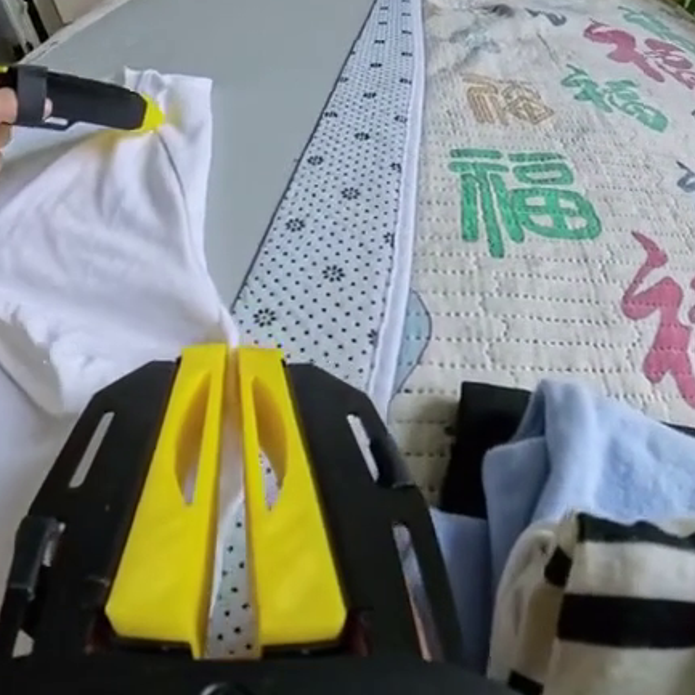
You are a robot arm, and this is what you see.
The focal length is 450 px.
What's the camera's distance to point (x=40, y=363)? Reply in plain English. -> Estimated at 20.3 centimeters.
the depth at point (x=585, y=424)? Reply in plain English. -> Estimated at 15.7 centimeters.
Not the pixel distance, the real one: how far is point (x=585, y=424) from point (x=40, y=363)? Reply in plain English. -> It's about 25.4 centimeters.
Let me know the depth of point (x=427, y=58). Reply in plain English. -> 43.6 centimeters, roughly.
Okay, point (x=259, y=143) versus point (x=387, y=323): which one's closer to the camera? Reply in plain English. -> Closer: point (x=387, y=323)
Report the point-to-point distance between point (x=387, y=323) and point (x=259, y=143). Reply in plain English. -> About 18.9 centimeters, straight-line.
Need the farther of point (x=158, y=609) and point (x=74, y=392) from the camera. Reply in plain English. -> Point (x=74, y=392) is the farther one.
